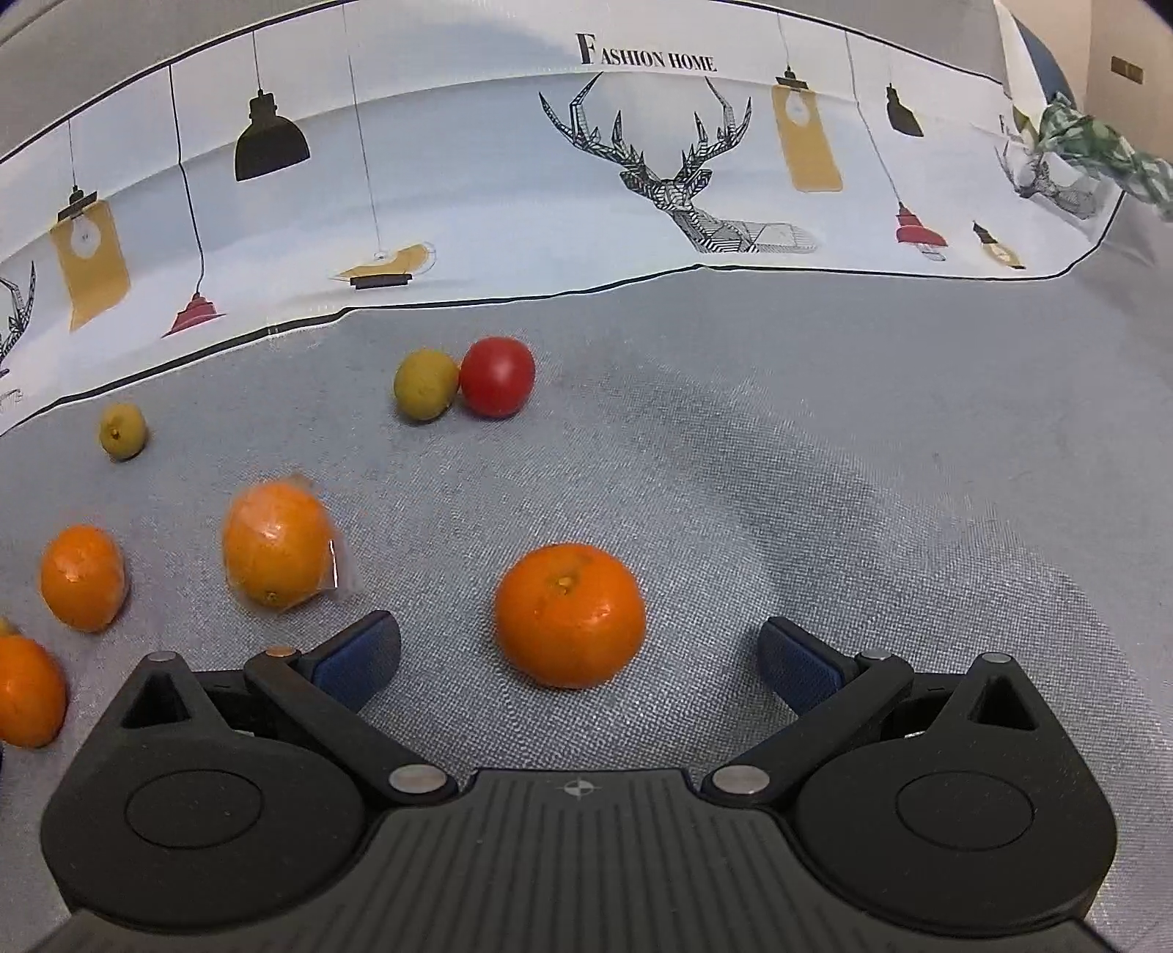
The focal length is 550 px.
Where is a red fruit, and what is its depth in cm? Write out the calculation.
Pixel: (498, 372)
Edges: (459, 372), (534, 382)
Span in pixels = sqrt((534 - 459)**2 + (382 - 372)**2) = 76 px
Actual span ~ 2.9 cm
Distance from the camera = focal length * actual span / span in pixels = 550 * 2.9 / 76 = 21.0 cm
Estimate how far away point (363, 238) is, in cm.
32.5
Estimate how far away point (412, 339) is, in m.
0.245
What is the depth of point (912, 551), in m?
0.155
